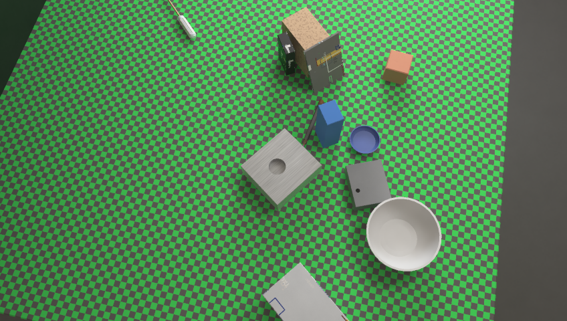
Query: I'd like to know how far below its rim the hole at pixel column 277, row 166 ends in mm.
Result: 13
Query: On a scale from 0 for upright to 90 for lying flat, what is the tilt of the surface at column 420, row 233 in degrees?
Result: 48
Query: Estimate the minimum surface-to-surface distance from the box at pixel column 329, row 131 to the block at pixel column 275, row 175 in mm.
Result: 32
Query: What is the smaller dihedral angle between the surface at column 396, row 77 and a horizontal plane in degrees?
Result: 90
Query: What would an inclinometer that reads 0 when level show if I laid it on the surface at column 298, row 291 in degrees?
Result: 0
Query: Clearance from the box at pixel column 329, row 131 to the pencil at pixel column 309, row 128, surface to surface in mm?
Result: 4
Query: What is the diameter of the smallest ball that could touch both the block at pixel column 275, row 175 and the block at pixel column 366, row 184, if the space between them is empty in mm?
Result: 39
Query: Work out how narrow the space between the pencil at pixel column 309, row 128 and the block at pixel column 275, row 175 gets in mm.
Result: 8
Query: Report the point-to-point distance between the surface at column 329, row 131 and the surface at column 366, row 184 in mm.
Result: 104
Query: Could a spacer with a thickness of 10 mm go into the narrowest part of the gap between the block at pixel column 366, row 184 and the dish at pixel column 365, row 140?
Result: Yes.
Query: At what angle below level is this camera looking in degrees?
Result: 70
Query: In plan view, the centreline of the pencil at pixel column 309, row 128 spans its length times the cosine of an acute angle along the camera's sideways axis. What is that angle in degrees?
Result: 69
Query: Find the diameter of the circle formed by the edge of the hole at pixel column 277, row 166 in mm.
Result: 27
